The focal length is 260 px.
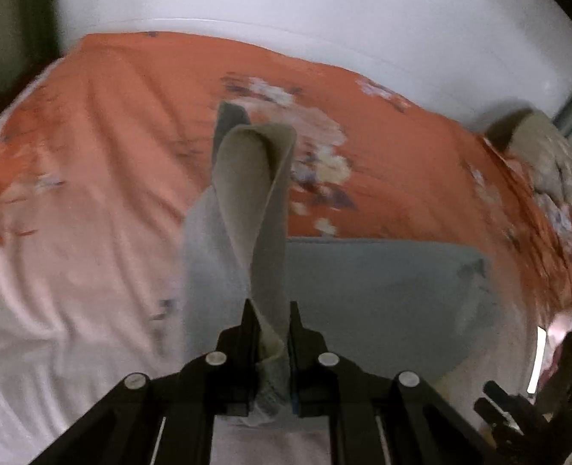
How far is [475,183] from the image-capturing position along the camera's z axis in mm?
519

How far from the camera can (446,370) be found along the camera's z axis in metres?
0.26

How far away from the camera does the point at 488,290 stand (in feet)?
1.08

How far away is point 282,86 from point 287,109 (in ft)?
0.24

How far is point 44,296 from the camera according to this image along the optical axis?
169 mm

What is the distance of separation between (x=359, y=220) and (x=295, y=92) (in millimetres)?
280

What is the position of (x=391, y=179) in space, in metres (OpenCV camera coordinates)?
(0.176, -0.089, 0.411)

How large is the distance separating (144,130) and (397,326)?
0.40 metres

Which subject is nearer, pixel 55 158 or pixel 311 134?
pixel 55 158

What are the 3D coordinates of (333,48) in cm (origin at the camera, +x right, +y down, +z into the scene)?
(12.8, -46.6, 54.8)

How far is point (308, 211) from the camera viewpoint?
32.9 centimetres

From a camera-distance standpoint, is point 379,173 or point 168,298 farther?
point 379,173

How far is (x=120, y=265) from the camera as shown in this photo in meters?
0.22

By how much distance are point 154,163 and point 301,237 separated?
0.20 metres

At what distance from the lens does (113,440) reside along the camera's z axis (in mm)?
38

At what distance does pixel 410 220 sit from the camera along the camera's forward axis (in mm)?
375

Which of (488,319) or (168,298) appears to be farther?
(488,319)
